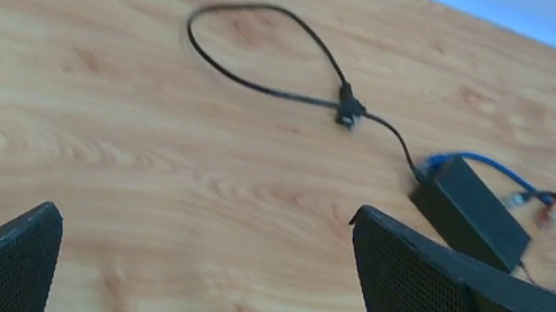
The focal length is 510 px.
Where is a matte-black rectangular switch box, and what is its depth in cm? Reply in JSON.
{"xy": [455, 201], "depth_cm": 45.4}
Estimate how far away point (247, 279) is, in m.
0.373
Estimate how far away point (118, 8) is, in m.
0.441
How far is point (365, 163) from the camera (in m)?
0.480
